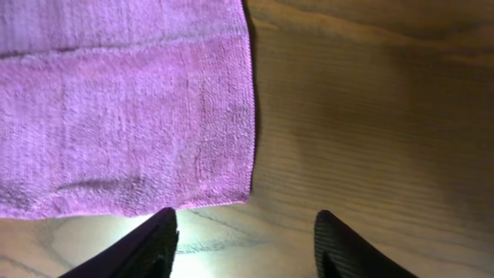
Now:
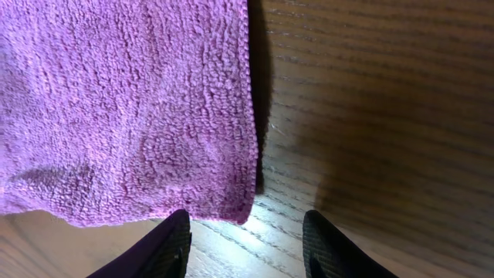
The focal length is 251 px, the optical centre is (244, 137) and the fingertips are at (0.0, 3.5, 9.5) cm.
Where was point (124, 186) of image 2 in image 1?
[179, 184]
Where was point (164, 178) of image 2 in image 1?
[204, 179]
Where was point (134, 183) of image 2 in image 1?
[187, 182]
